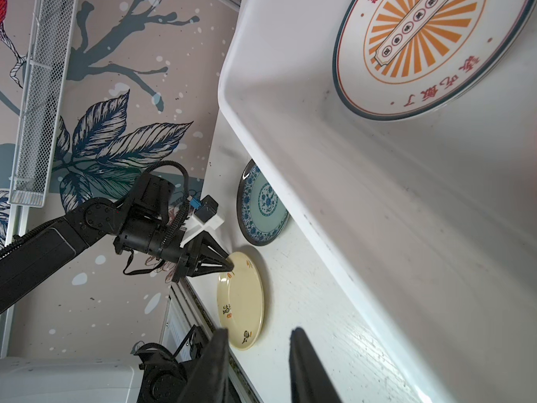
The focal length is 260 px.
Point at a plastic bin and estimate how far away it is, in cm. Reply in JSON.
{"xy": [489, 287], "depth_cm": 19.5}
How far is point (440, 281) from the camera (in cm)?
17.2
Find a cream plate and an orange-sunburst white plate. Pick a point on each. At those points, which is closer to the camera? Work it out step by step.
Cream plate: pixel (240, 299), depth: about 48.2 cm
Orange-sunburst white plate: pixel (434, 20), depth: about 24.6 cm
Depths: 24.6 < 48.2
Answer: orange-sunburst white plate
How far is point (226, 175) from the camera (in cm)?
58.7
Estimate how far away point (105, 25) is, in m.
0.56
